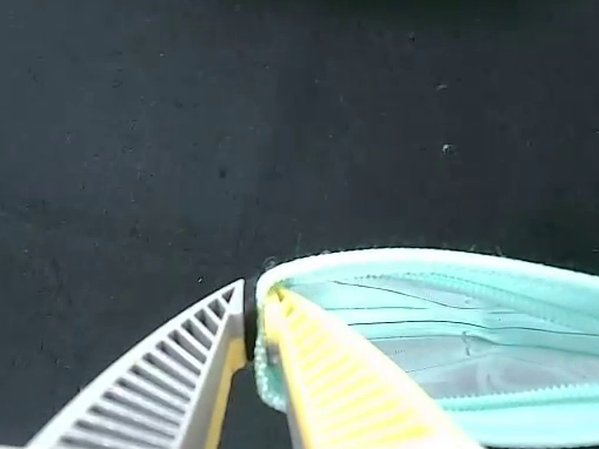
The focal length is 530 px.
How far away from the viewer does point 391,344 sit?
0.159 m

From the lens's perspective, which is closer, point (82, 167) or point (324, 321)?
point (324, 321)

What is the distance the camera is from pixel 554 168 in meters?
0.316

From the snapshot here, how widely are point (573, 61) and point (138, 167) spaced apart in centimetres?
26.7

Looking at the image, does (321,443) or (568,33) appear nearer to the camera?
(321,443)

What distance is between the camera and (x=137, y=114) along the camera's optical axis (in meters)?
0.315

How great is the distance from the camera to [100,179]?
0.307 m

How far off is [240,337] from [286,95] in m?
0.225

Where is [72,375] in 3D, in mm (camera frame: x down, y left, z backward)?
(82, 123, -288)

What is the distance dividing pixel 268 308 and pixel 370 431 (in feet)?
0.146

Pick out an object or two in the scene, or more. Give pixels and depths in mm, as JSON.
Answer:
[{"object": "pouch", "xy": [468, 337], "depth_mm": 158}]

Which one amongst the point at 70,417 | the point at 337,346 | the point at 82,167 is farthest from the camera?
the point at 82,167

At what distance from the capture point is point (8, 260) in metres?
0.298

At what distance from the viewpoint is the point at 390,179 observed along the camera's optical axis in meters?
0.312

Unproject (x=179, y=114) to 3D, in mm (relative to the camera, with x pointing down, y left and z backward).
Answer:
(-66, 72, -315)

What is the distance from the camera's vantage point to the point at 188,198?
12.08 inches

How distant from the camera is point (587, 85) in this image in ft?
1.065

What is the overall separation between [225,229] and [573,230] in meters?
0.197
